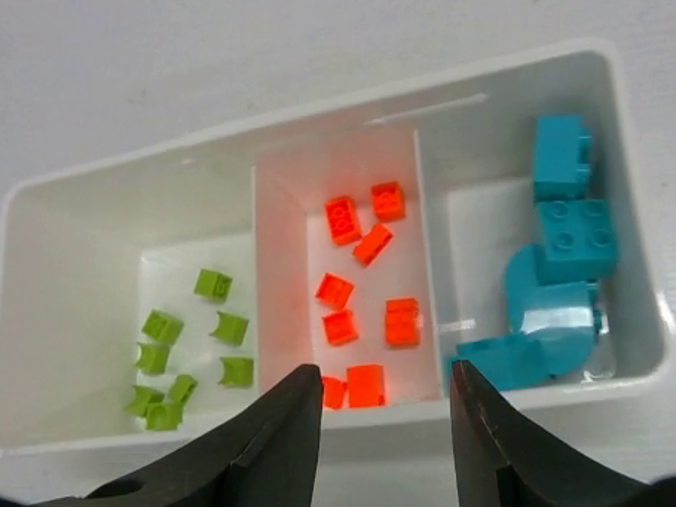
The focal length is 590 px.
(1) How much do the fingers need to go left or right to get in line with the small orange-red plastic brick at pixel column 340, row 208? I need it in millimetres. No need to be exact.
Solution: 31 left
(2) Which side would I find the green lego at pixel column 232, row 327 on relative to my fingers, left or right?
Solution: left
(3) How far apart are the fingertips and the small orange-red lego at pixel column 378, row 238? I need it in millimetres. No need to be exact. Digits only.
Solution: 190
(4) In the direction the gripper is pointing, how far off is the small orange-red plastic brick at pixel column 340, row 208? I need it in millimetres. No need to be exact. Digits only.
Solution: 175
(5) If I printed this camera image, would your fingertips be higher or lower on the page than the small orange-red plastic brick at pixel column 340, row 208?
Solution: lower
